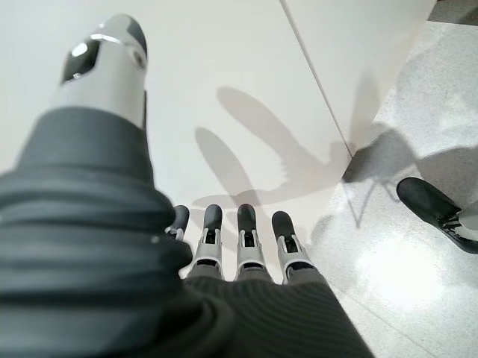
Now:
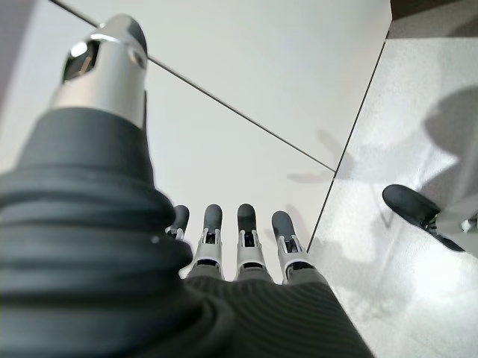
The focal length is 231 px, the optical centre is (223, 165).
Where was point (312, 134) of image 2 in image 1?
[347, 108]
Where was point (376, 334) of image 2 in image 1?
[369, 330]
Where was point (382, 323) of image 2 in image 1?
[376, 319]
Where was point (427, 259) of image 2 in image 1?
[434, 259]
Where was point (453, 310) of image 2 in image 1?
[454, 313]
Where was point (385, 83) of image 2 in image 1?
[416, 69]
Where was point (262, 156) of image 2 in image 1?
[300, 120]
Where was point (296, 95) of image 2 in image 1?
[349, 51]
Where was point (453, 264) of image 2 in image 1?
[461, 266]
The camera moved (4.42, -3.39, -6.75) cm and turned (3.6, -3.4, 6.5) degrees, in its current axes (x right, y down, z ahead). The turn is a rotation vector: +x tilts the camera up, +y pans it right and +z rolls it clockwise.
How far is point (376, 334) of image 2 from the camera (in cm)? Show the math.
Match in image 1: (369, 330)
Lens distortion: too large to triangulate
Depth by eye ~ 58.0 cm
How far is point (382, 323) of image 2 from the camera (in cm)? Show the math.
Match in image 1: (376, 319)
Lens distortion: too large to triangulate
Depth by eye ~ 57.8 cm
